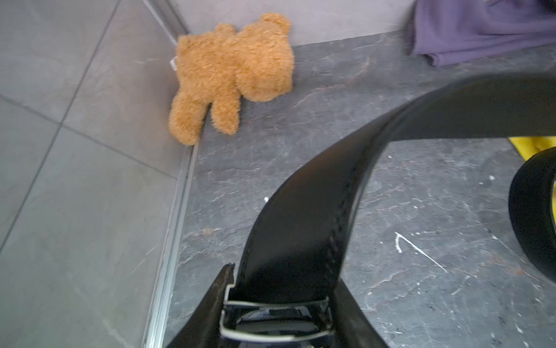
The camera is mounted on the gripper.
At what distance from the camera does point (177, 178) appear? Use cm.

43.6 cm.

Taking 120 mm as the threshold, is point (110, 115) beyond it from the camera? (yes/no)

Yes.

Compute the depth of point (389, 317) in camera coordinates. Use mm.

250 mm.

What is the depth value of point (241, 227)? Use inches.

12.9 in.

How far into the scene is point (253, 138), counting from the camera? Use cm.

38.1 cm.

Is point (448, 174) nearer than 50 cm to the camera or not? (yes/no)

Yes.

